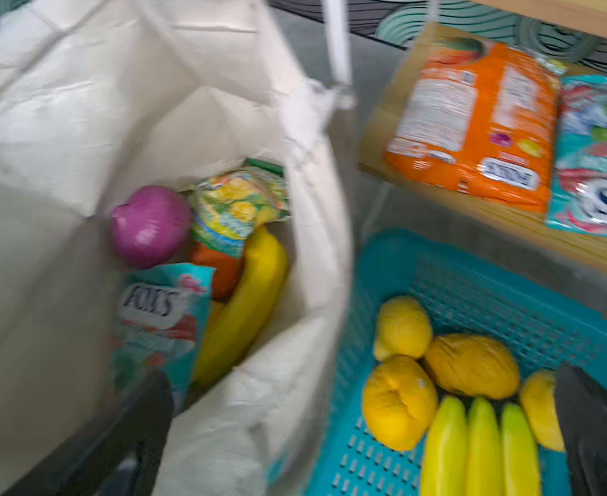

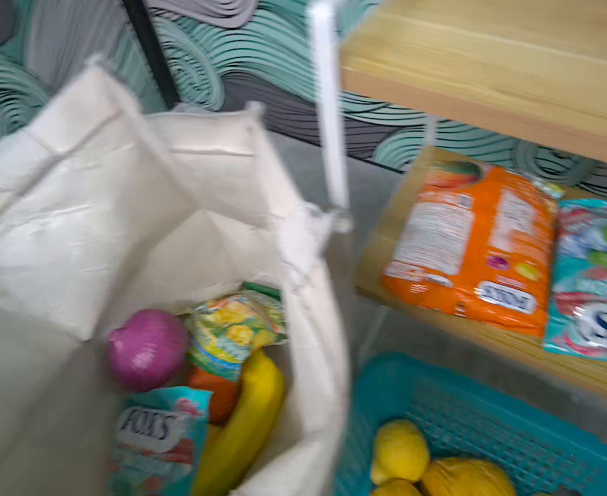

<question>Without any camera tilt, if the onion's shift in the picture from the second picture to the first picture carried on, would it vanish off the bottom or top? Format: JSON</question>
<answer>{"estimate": "top"}</answer>
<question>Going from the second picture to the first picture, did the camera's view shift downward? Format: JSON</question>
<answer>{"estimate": "yes"}</answer>
